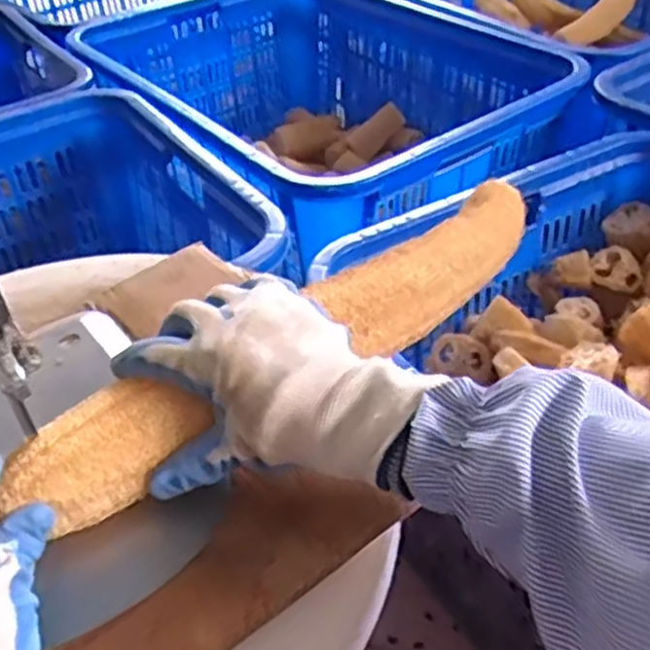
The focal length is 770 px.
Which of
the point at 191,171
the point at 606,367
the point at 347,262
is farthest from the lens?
the point at 191,171

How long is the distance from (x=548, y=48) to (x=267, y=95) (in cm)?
78.5

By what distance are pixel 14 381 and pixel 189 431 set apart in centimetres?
12.5

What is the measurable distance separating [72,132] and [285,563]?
98.8 cm

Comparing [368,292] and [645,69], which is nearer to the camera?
[368,292]

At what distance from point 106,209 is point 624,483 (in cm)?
111.8

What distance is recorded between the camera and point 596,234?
106.7 centimetres

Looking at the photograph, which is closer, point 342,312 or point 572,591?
point 572,591

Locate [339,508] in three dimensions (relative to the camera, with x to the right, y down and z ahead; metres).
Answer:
(0.008, 0.108, 0.461)

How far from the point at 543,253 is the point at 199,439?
72.8cm

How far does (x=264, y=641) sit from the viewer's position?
40.4 centimetres

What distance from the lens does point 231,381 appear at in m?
0.41

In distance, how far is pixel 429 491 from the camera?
377 mm

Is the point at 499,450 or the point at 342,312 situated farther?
the point at 342,312

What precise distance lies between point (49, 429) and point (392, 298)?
220 mm

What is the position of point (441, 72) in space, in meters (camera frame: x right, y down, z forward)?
(0.229, -0.497, 1.514)

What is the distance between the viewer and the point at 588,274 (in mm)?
1004

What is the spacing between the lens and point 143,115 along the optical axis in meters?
1.13

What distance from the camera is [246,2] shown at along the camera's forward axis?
5.533 feet

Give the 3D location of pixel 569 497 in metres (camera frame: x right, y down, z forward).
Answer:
(0.105, 0.074, 0.337)

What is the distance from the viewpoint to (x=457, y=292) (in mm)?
527

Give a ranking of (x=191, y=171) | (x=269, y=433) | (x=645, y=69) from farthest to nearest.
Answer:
(x=645, y=69)
(x=191, y=171)
(x=269, y=433)

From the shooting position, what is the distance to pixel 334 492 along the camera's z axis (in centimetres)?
47.0
